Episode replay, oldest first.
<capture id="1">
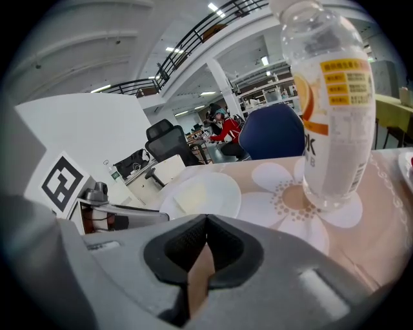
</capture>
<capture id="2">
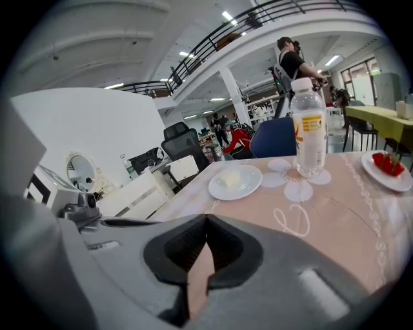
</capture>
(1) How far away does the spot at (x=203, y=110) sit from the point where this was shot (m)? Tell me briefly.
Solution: Looks like 4.659m.
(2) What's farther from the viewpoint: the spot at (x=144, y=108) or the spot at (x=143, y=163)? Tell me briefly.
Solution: The spot at (x=144, y=108) is more distant.
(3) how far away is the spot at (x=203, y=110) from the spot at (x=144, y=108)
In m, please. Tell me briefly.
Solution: Close to 3.732m.
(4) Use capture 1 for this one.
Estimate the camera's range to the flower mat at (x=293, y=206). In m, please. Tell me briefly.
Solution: About 0.087m.
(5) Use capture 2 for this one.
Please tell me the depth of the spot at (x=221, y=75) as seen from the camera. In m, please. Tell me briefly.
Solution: 2.276m from the camera.
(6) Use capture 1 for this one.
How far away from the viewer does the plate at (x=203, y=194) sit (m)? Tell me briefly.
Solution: Around 0.187m.
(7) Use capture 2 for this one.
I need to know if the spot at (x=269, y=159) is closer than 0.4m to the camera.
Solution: Yes.
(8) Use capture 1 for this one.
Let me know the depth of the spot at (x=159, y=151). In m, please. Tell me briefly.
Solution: Maybe 1.111m.
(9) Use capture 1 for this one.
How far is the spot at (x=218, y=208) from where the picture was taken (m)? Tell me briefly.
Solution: That's 0.142m.
